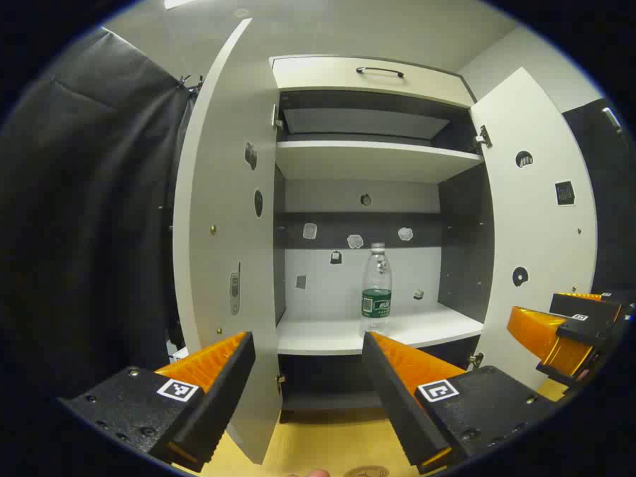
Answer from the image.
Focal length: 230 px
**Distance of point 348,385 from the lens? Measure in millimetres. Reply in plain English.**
That's 463 millimeters.

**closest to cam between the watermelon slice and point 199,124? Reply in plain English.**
I'd need a view that shows the watermelon slice, and this one doesn't.

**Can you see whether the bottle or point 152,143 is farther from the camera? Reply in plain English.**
Point 152,143 is further.

